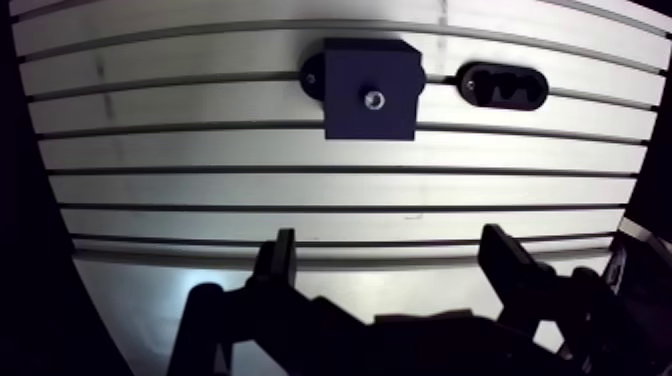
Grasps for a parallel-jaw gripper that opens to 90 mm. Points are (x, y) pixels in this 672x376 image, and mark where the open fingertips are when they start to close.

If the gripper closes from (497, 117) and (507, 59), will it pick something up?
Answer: Yes

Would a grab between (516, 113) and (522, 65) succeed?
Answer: Yes

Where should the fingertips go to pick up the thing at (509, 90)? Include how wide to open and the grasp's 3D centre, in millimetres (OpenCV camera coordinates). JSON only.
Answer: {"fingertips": [[502, 116], [508, 61]], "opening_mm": 58, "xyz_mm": [185, -103, 344]}

